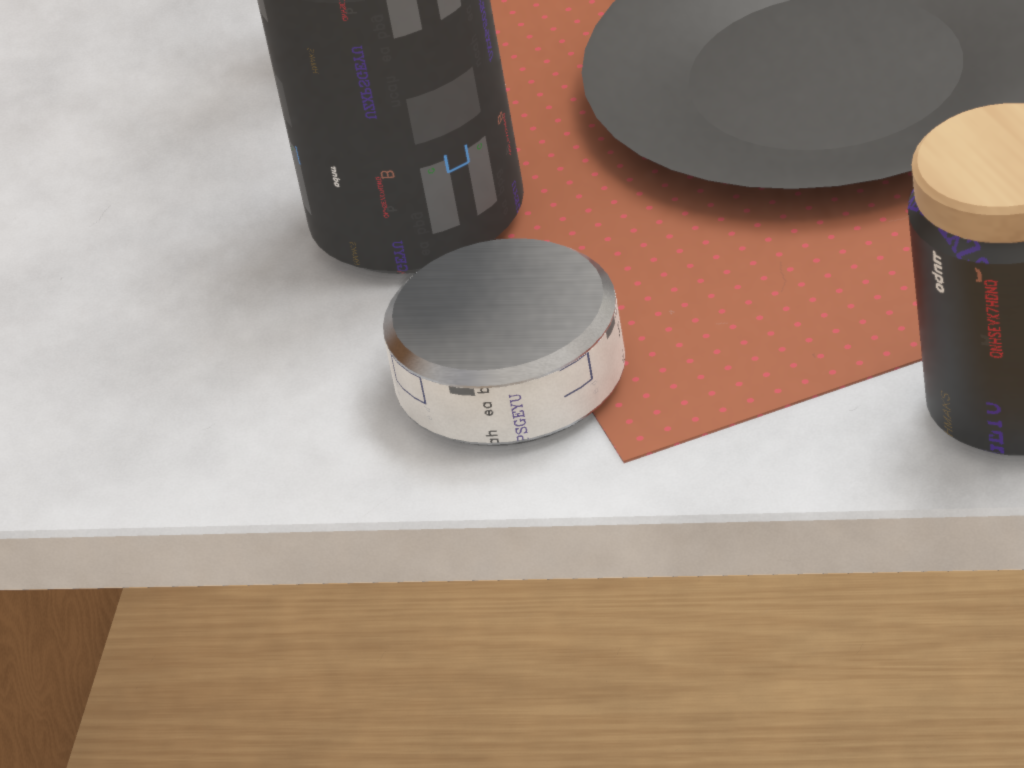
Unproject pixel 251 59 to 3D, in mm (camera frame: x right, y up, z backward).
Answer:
(-110, 137, -1498)

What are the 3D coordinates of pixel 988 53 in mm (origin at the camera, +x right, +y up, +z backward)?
(188, 131, -1405)

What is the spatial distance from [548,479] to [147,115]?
31.1 cm

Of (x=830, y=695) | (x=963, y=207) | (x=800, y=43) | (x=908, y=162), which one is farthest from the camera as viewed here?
(x=830, y=695)

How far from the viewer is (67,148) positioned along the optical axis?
4.810 ft

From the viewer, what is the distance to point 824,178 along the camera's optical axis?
1344 mm

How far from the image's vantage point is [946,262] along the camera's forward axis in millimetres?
1181

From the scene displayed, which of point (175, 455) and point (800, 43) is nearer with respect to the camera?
point (175, 455)

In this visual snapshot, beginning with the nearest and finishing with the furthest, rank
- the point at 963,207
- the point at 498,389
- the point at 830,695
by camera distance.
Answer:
1. the point at 963,207
2. the point at 498,389
3. the point at 830,695

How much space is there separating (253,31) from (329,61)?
22.5 cm

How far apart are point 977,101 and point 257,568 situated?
340 millimetres

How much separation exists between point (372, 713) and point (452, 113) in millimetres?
1050

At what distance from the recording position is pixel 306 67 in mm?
1305

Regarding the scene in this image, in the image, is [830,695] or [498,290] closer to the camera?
[498,290]

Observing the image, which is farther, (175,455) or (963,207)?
(175,455)

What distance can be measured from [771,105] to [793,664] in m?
0.938

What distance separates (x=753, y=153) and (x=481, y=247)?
0.426ft

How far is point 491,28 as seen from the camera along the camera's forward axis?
1328mm

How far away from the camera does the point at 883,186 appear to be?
53.57 inches

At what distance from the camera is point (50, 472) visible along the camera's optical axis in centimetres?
130.1

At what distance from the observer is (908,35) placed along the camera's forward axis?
143.1 centimetres

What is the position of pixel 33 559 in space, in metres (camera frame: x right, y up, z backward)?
(-0.173, -0.063, -1.283)

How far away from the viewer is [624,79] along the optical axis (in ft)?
4.660
